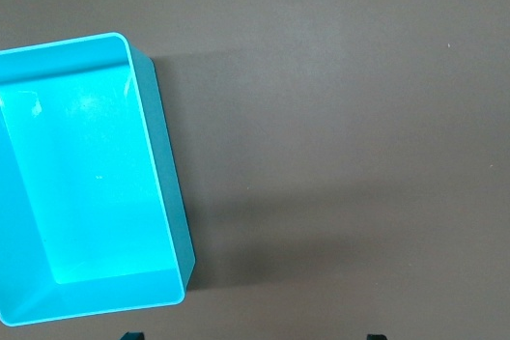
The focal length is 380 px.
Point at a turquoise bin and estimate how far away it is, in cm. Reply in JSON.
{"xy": [79, 233], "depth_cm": 54.8}
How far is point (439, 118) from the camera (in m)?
0.51
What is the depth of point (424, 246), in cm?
55.2
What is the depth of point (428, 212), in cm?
54.0
